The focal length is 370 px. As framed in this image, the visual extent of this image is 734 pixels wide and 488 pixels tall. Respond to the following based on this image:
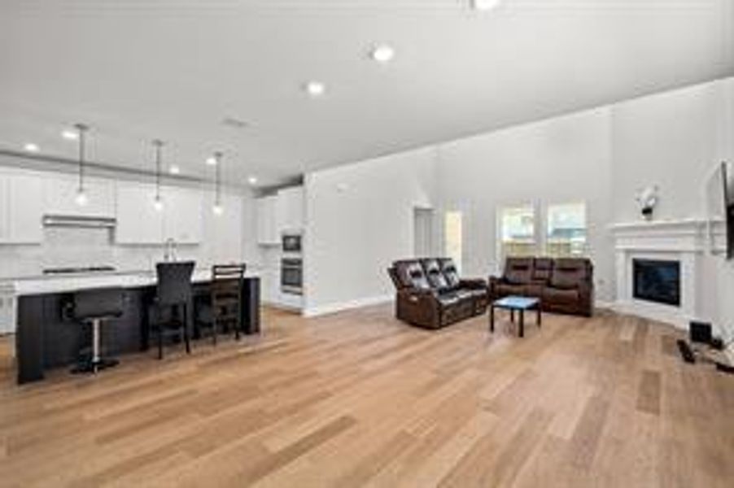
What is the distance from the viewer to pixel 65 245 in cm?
581

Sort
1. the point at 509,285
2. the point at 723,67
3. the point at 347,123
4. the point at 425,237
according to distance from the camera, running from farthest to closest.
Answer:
1. the point at 425,237
2. the point at 509,285
3. the point at 347,123
4. the point at 723,67

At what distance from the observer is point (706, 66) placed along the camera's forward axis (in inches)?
108

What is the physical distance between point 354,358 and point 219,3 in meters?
3.38

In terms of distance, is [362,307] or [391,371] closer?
[391,371]

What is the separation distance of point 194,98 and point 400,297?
402cm

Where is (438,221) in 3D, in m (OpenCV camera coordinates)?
(1.87, -0.59, 9.57)

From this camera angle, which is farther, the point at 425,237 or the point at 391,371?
the point at 425,237

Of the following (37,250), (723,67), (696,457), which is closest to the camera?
(696,457)

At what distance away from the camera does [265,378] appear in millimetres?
3465

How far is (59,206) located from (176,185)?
1847 millimetres

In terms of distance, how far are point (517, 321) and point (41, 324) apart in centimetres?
603

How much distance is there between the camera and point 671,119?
19.1 feet

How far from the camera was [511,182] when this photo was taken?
833cm

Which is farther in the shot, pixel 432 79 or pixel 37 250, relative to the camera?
pixel 37 250

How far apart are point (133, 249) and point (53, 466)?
16.8 feet

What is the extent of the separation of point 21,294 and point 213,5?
3386 millimetres

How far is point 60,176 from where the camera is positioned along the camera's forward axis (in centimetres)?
554

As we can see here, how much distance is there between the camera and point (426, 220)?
9.65 meters

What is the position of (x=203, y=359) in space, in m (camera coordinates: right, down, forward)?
(-1.83, 1.29, 4.09)

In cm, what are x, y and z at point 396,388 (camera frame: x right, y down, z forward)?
(26, 127, 321)

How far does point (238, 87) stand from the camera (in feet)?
10.0

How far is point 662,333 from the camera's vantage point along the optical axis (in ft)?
16.6
